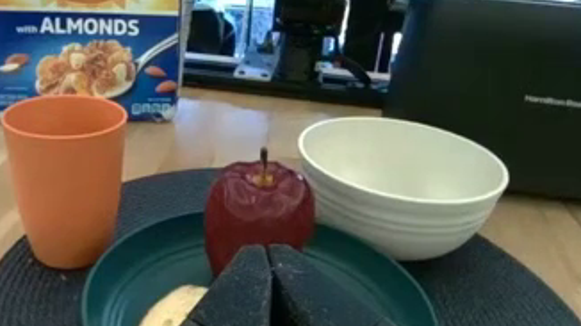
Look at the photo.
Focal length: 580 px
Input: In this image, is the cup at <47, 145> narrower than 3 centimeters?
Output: no
